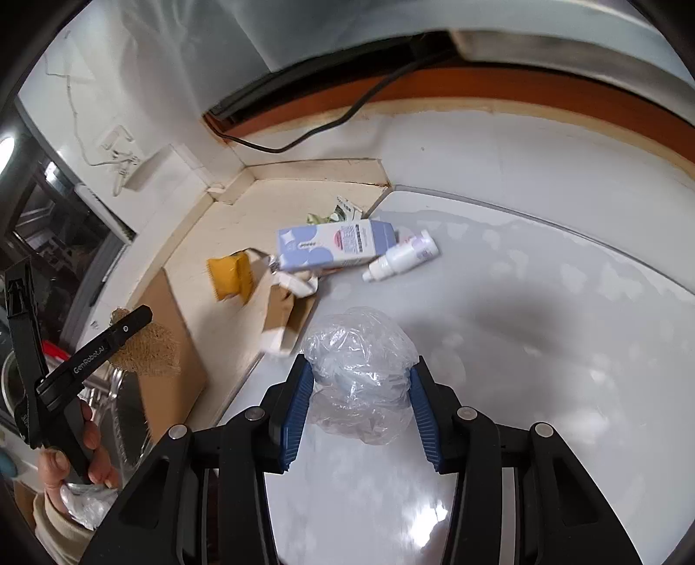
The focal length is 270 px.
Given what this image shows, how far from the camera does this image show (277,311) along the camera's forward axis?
24.7cm

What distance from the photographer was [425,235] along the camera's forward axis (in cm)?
21.9

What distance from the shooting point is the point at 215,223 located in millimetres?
536

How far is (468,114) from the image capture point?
0.169 m

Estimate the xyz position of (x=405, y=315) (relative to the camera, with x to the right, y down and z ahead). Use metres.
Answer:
(0.042, 0.017, 0.224)

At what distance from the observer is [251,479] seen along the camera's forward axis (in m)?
0.050

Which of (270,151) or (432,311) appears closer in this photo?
(432,311)

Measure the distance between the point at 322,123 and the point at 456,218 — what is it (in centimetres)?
20.0

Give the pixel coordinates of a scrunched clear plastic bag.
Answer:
(361, 370)

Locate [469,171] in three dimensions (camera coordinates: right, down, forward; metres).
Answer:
(0.109, -0.120, 0.222)

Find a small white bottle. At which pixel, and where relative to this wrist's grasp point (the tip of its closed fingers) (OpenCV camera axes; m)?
(402, 257), offset (0.038, -0.070, 0.097)

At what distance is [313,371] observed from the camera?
114 mm

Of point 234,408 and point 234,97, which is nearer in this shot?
point 234,408

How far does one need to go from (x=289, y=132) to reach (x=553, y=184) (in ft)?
1.135

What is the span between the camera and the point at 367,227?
232 mm

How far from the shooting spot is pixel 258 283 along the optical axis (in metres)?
0.335

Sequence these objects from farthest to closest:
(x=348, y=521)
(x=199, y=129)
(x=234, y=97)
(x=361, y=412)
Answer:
(x=199, y=129) → (x=234, y=97) → (x=348, y=521) → (x=361, y=412)

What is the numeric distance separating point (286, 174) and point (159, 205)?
0.438 metres

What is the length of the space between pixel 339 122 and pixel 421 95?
0.282 ft
